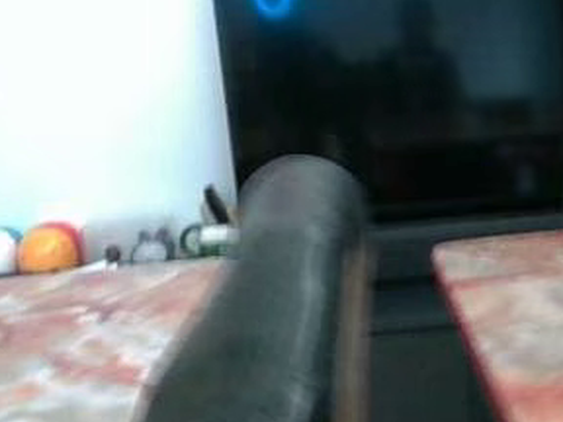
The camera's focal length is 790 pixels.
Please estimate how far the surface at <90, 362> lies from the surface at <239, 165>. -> 73.2 centimeters
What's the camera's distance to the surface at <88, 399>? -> 57.1 centimeters
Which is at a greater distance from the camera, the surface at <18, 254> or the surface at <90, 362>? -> the surface at <18, 254>
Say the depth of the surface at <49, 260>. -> 146.2 centimeters
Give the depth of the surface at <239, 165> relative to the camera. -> 134.3 centimeters
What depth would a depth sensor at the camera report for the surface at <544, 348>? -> 57.0 centimeters
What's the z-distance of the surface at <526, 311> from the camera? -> 65.1 centimeters
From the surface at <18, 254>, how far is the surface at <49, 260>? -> 7.6 centimeters
